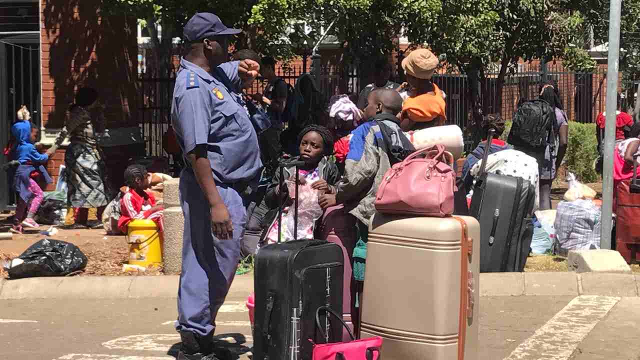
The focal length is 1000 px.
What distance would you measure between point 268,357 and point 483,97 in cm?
1437

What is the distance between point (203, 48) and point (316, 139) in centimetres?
163

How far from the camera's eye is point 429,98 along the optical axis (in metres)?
6.78

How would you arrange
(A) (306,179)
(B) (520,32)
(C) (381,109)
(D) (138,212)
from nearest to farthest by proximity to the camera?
(C) (381,109)
(A) (306,179)
(D) (138,212)
(B) (520,32)

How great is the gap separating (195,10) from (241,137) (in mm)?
7080

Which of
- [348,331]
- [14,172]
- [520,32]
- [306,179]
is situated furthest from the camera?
[520,32]

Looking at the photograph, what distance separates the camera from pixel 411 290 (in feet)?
16.9

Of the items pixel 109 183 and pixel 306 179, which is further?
pixel 109 183

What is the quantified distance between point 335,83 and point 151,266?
229 inches

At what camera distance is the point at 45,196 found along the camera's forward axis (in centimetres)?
1320

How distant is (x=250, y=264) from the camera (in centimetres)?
905

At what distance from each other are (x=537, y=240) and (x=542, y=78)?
1083 centimetres

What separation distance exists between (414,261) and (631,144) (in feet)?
18.4

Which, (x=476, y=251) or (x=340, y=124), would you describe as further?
(x=340, y=124)

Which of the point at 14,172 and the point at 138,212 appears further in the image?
the point at 14,172

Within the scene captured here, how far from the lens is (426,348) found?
515cm

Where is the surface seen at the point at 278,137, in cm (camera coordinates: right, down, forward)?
(-42, -44, 1033)

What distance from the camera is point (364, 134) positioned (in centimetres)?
591

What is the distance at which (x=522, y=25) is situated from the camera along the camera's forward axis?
663 inches

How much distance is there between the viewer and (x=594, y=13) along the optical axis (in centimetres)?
2022

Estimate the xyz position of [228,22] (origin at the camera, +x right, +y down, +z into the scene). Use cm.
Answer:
(-114, -197, 1258)

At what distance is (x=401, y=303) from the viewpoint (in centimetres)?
521

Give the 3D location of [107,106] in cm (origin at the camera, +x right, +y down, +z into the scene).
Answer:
(-290, -100, 1366)
